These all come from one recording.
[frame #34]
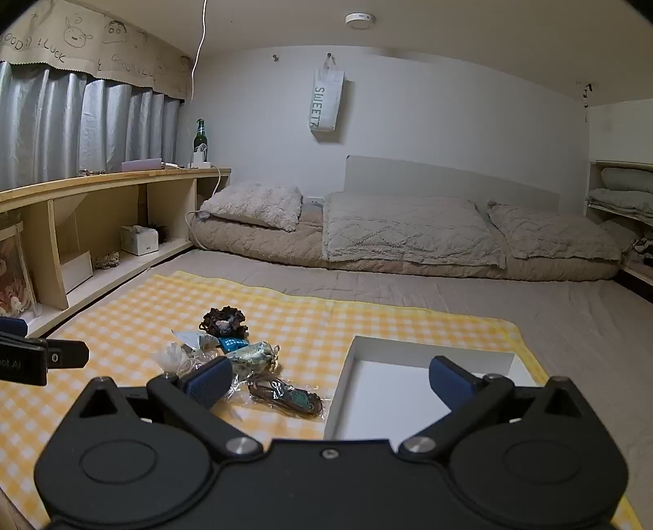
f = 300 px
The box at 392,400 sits 44.1 centimetres from the camera.
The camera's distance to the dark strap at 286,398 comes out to 41.5 centimetres.
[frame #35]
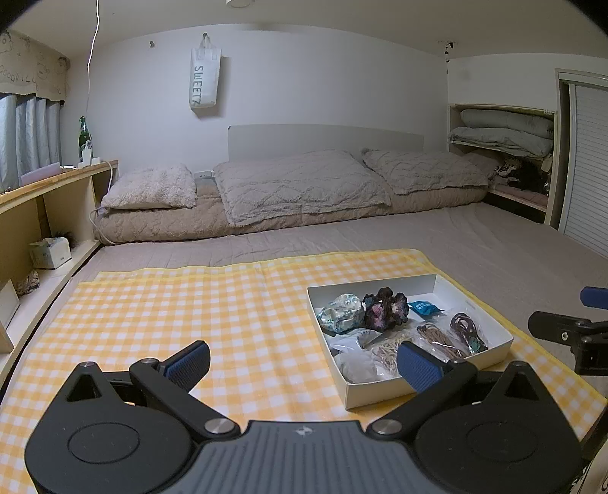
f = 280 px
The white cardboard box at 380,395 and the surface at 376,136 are 146.2 centimetres apart.
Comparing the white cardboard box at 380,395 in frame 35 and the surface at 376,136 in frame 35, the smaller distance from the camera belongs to the white cardboard box at 380,395 in frame 35.
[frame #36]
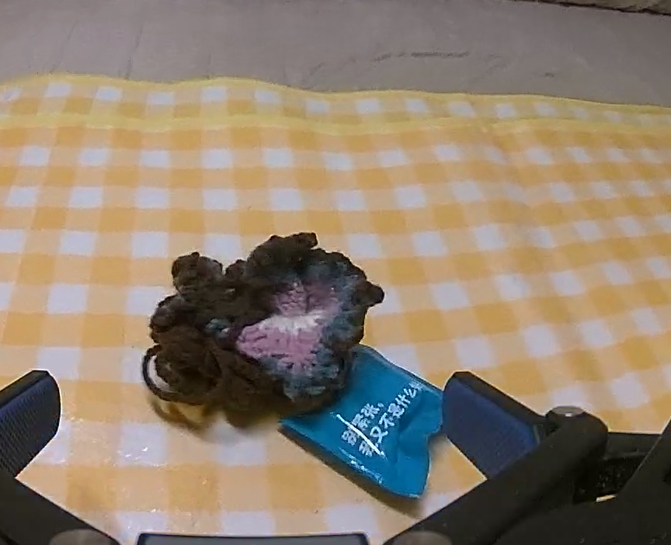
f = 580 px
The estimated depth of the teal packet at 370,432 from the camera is 22.0 centimetres.
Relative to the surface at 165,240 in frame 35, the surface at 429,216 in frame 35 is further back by 23.6 centimetres.
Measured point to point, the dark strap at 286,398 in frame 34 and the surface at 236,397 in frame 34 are 8.1 centimetres apart.
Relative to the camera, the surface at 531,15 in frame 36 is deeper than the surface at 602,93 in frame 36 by 14.7 centimetres.
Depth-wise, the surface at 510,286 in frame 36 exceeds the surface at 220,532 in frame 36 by 12.1 centimetres.
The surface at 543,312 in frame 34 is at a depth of 76.6 centimetres.
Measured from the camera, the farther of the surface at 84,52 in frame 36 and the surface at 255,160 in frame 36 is the surface at 84,52 in frame 36.
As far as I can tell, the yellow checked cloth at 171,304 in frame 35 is 58.3 centimetres from the camera.
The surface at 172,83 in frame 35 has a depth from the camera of 98.5 centimetres.
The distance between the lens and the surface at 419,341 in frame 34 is 62.4 centimetres.
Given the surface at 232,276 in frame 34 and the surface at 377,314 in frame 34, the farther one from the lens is the surface at 232,276 in frame 34.
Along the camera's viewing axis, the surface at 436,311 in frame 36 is 29.6 centimetres out.
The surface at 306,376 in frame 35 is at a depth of 41.6 centimetres.
